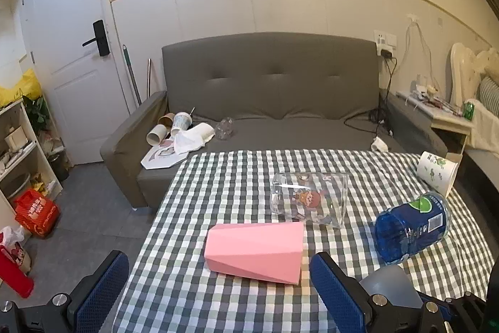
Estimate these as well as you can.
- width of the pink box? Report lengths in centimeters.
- Around 5.5 centimeters.
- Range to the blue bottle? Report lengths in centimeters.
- Around 18.9 centimeters.
